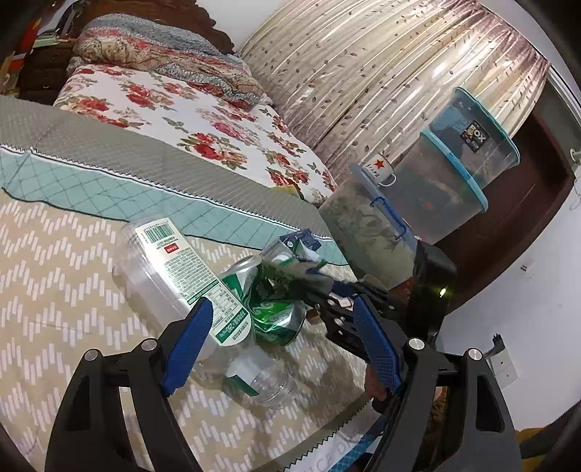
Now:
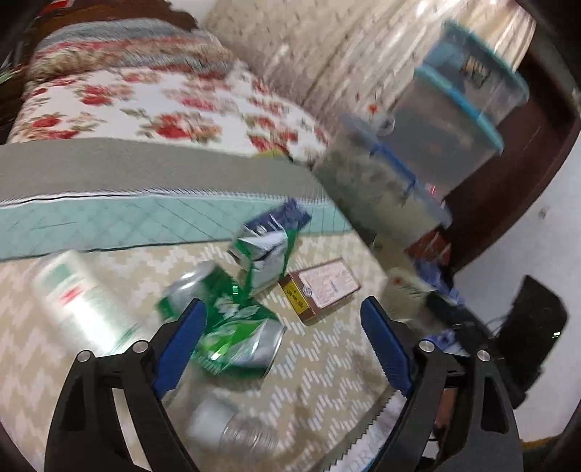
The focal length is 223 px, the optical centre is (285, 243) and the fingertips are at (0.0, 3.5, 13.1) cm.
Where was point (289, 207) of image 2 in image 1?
[306, 233]
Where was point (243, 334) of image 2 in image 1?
[279, 309]
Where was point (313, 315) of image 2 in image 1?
[317, 315]
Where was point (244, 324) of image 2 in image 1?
[279, 302]
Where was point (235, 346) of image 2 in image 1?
[274, 316]
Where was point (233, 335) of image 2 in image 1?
[271, 309]
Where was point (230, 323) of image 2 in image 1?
[267, 302]
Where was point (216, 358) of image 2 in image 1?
[262, 322]
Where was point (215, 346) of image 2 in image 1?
[258, 316]
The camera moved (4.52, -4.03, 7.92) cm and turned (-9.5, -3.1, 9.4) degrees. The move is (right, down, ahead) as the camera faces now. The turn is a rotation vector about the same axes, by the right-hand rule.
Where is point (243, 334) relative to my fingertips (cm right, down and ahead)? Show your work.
Match in image 1: (279, 309)
Lens distortion: too large to triangulate
Depth by eye ≈ 15.0 cm
Right of the camera ≈ -3.0 cm
Down from the camera ≈ 6.6 cm
From the fingertips = (right, down, depth) − fingertips = (-3.0, 6.6, 15.0) − (0.0, 3.5, 13.1) = (-3.0, 3.1, 1.9) cm
Between the fingers? no
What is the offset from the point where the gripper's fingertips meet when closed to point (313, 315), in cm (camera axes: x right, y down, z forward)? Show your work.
Match in image 1: (317, 315)
Lens distortion: small
Without the rotation = (317, 315) rotated by (9.5, 3.1, -9.4) degrees = (336, 270)
Parallax in y = 270 − 315 = -45 px
Pixels from centre = 270 − 243 = 27 px
Depth = (focal length × move down − pixels from centre × move ahead) ÷ parallax = (223 × (-4.03) − 27 × 7.92) ÷ (-45) = (-898.69 − 213.84) ÷ (-45) = -1112.53 ÷ (-45) = 24.7 cm
Right of the camera ≈ 3.3 cm
Down from the camera ≈ 8.3 cm
From the fingertips = (right, down, depth) − fingertips = (3.3, 8.3, 24.7) − (0.0, 3.5, 13.1) = (3.3, 4.8, 11.6) cm
Between the fingers? no
